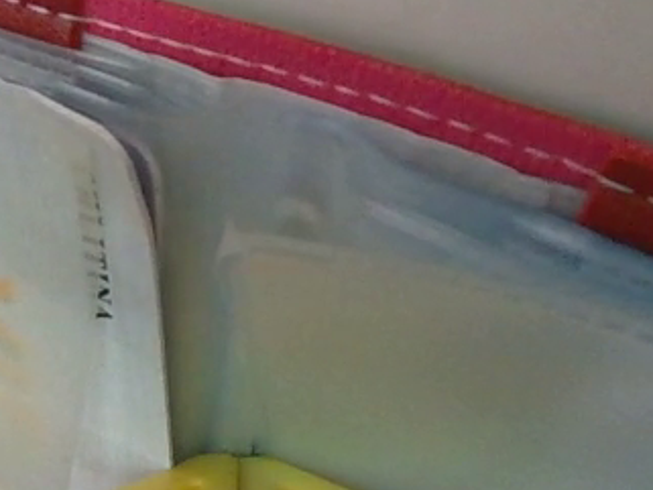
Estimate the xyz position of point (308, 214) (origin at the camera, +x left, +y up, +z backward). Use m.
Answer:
(0.002, 0.003, -0.068)

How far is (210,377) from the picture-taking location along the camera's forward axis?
8.1 cm

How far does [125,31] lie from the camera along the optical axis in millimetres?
64

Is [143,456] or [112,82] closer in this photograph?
[112,82]

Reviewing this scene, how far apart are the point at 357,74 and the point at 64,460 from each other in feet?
0.206

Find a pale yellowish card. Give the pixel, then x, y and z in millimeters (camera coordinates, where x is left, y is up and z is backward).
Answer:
(499, 413), at (-15, -15, -73)

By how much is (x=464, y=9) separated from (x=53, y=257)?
4.5 cm

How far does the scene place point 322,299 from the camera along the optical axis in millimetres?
72

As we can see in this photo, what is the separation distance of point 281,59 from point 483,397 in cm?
3.4

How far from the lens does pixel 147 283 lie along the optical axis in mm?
74

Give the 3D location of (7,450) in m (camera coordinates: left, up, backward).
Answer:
(0.041, -0.027, -0.101)

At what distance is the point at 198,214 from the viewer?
71 millimetres

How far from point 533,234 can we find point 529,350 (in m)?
0.011

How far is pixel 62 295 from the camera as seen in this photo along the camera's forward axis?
79 millimetres

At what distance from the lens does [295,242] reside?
0.229ft

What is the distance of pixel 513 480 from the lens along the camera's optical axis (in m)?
0.076

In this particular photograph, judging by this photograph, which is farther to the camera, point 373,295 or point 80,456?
point 80,456
